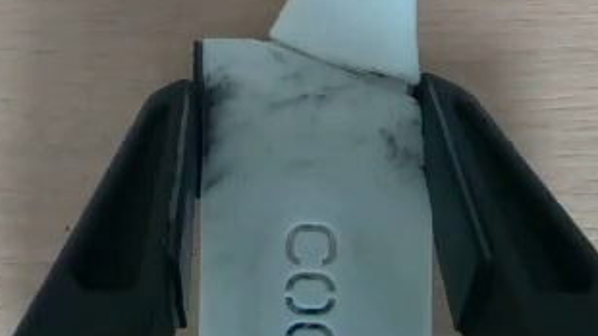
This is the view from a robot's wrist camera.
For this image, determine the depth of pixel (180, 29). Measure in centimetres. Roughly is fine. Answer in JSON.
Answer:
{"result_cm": 12}
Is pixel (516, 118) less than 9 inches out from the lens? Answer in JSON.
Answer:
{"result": true}
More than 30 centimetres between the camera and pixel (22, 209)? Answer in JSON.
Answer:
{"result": false}
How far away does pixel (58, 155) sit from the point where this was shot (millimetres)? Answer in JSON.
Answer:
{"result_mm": 116}
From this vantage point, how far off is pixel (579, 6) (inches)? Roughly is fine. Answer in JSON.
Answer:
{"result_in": 5}
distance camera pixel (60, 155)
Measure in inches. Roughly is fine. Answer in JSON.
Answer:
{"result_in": 5}
